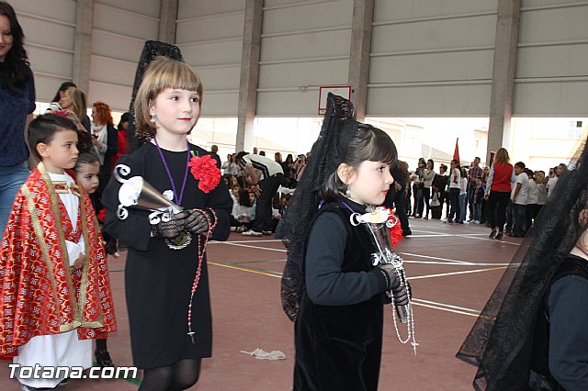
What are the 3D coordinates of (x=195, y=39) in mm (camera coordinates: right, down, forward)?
(-3588, -5657, 25125)

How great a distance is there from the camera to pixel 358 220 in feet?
7.06

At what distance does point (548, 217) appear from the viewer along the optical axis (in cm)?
171

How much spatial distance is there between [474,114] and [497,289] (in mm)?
17260

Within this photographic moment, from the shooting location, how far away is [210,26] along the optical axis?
24.6 m

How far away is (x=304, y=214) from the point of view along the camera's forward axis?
7.52ft

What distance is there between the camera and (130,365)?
11.5ft

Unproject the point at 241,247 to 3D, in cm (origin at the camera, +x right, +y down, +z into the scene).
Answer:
(-69, 67, 898)

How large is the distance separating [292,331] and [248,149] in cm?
1889

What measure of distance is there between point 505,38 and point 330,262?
1688 centimetres

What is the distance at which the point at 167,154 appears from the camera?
2412 mm

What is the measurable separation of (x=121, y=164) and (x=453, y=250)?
8.57 metres

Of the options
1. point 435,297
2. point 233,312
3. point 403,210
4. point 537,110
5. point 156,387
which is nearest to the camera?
point 156,387

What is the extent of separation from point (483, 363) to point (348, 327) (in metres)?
0.49

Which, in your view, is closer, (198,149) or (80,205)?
(198,149)

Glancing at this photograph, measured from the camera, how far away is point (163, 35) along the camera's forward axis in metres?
25.3

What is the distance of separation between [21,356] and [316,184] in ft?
5.35

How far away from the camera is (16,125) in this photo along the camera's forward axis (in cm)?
329

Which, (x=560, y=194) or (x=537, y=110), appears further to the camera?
(x=537, y=110)

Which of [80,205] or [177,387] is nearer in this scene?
[177,387]

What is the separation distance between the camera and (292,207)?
2.34 meters

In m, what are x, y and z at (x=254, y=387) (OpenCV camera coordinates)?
(-0.19, 0.91, 3.28)

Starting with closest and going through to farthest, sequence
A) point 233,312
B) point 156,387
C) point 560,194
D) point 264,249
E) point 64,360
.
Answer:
point 560,194 < point 156,387 < point 64,360 < point 233,312 < point 264,249
